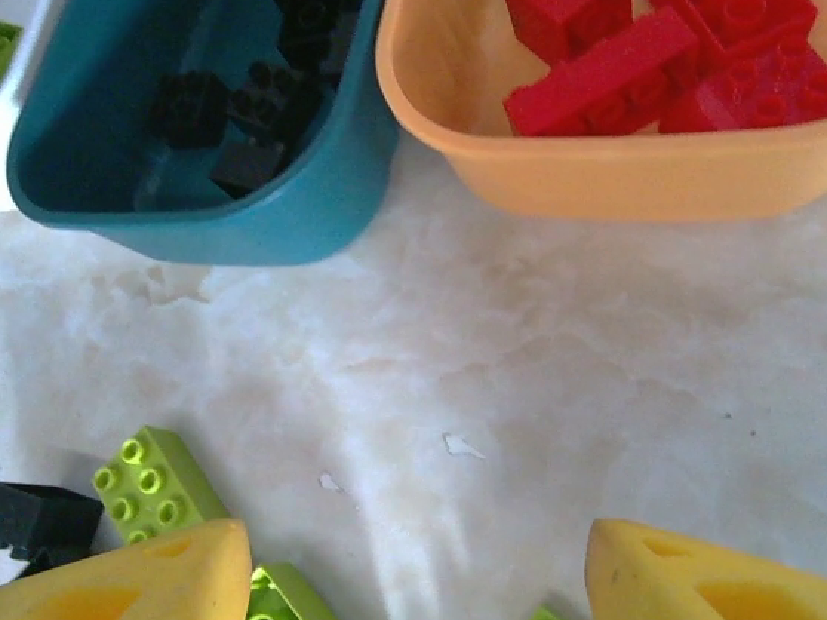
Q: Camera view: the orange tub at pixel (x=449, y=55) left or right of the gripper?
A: Right.
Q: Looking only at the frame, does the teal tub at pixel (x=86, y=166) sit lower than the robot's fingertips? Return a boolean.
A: False.
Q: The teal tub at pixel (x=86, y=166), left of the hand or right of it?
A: Left.
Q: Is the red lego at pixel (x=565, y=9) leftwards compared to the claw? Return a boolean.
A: False
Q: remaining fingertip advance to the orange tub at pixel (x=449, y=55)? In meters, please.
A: About 0.189 m.
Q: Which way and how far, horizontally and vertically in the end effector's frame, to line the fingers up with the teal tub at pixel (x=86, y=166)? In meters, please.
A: Left by 0.154 m / up by 0.023 m.
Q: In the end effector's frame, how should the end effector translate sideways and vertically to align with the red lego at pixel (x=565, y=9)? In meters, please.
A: Right by 0.055 m / up by 0.085 m.
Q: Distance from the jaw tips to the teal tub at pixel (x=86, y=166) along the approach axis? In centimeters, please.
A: About 20.8 cm.
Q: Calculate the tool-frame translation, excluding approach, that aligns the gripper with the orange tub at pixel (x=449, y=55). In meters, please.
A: Right by 0.014 m / up by 0.069 m.
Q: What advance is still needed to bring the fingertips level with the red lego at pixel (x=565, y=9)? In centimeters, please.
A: About 17.0 cm.
